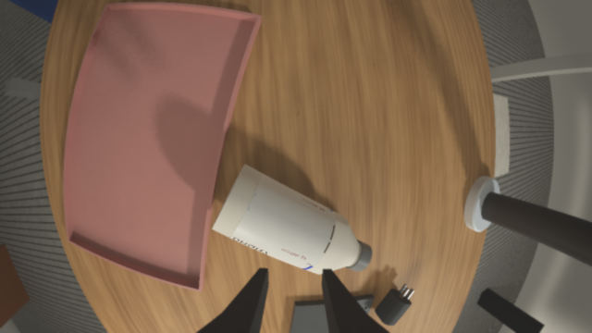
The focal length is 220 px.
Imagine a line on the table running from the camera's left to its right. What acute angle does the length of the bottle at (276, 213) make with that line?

30 deg

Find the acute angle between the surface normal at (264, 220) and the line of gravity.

9 deg

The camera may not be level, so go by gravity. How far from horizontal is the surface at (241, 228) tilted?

18 deg

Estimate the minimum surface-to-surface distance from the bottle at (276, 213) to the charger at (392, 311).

102mm

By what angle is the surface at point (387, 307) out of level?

89 deg

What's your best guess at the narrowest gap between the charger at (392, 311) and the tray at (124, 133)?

227mm

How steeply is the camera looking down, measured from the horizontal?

77 deg

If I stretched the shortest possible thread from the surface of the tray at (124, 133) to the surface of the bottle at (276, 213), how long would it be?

7mm

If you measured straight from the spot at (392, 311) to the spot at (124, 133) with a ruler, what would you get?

370mm

